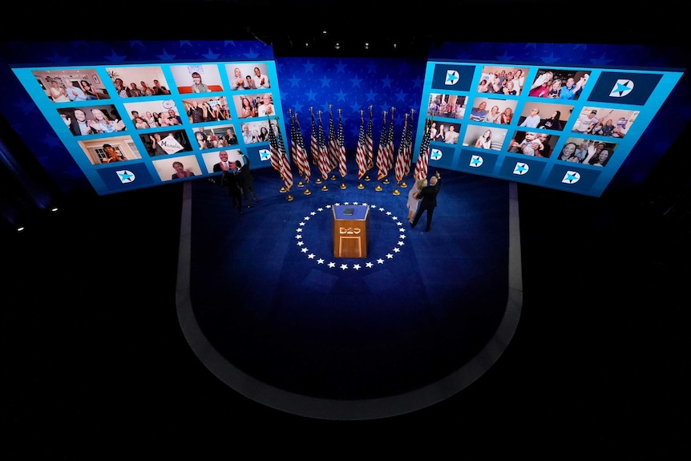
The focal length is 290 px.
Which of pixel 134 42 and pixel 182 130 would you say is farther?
pixel 182 130

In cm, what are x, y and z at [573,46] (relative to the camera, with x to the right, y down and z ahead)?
(598, -484, 752)

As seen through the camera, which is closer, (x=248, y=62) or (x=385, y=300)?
(x=385, y=300)

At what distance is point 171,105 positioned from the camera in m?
8.86

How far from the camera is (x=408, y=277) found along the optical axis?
6586mm

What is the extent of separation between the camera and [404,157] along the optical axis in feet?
31.1

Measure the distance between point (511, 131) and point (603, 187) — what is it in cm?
329

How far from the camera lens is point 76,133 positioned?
8.27 m

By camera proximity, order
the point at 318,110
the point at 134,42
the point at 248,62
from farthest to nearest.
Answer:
1. the point at 318,110
2. the point at 248,62
3. the point at 134,42

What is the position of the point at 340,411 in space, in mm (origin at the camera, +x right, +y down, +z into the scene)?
(-79, 2730, 4316)

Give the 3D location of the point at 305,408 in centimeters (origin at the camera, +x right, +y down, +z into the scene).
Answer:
(-60, 270, 435)

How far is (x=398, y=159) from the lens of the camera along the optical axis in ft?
31.3

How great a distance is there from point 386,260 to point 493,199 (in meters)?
4.72

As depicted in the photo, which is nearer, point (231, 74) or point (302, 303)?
point (302, 303)

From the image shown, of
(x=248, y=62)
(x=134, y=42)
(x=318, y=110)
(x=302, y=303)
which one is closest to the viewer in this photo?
(x=302, y=303)

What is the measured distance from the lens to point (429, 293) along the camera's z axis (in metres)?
6.23

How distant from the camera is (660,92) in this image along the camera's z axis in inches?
287

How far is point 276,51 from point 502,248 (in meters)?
7.71

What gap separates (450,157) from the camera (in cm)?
1080

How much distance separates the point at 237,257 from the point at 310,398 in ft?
12.9

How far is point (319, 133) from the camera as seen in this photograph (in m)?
9.95

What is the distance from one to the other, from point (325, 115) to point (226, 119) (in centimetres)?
358

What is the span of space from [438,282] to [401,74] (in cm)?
753
